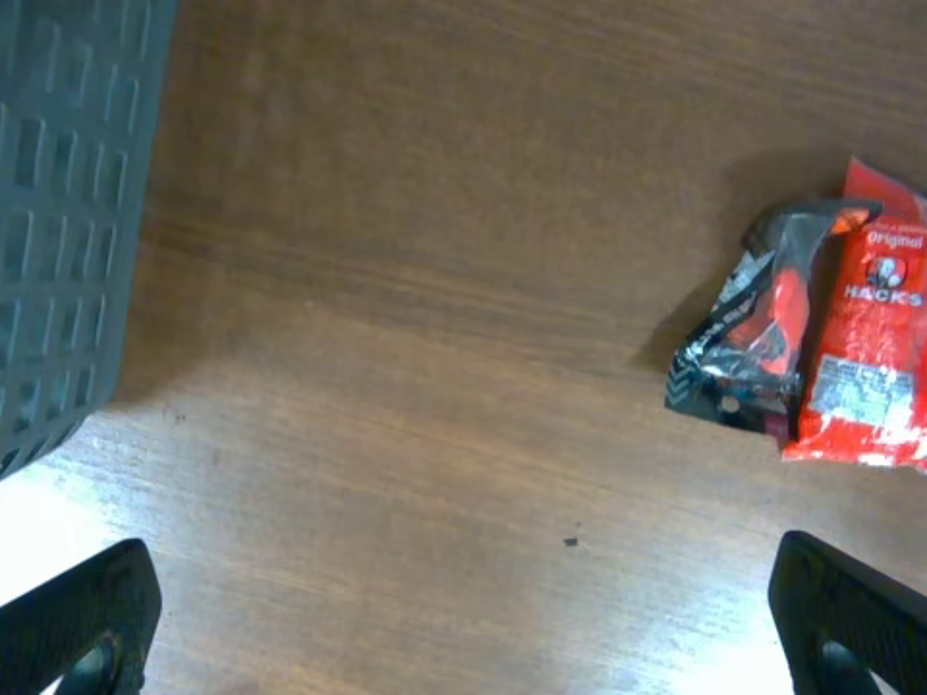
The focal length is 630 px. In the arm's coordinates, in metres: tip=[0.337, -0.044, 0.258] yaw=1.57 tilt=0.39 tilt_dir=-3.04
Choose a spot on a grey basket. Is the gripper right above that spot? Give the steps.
Grey basket: at (6, 87)
Spot straight below the gripper: (487, 378)
Offset right in the image ~ -0.173 m
Offset up in the image ~ 0.118 m
Image right, in the arm's axes = (cos(yaw), sin(yaw)) = (cos(1.57), sin(1.57)) = (0.001, 1.000)
Image up, in the arm's axes = (-sin(yaw), cos(yaw)) = (-1.000, 0.001)
Move = offset right * image right + offset up * image up = -0.173 * (0.001, 1.000) + 0.118 * (-1.000, 0.001) = (-0.118, -0.173) m
Target = tip + move = (0.337, -0.044) + (-0.118, -0.173) = (0.219, -0.217) m
Distance to move = sqrt((-0.118)**2 + (-0.173)**2) = 0.209 m
Lined up (within 0.02 m)? 0.209 >= 0.02, so no
